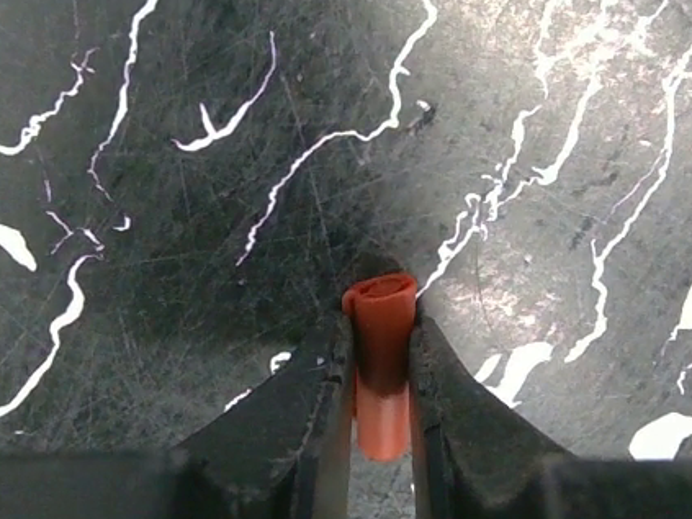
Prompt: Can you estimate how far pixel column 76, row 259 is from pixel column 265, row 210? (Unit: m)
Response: 0.038 m

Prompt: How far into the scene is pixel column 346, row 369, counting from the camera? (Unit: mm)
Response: 115 mm

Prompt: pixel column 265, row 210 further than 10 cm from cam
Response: yes

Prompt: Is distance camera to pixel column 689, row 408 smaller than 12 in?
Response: yes

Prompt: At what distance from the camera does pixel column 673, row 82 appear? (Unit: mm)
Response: 129 mm

